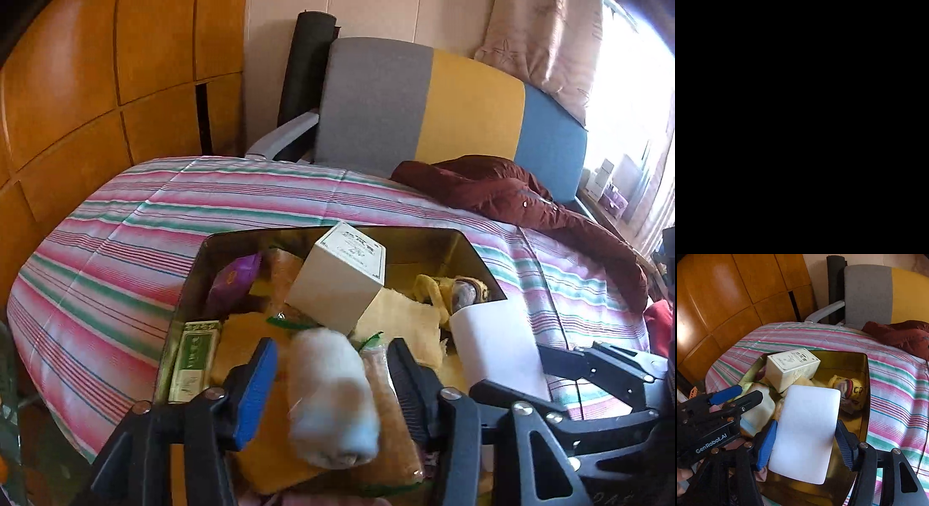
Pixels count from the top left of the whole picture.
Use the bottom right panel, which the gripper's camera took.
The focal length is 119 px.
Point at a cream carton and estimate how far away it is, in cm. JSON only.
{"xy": [792, 368], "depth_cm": 19.3}
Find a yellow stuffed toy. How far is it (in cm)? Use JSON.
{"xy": [850, 389], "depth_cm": 16.9}
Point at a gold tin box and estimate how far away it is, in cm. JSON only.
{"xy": [865, 389], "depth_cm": 16.8}
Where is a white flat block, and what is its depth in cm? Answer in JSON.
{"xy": [805, 432], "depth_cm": 10.7}
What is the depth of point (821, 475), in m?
0.089
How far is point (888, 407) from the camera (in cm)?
18.2
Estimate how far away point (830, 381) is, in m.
0.201
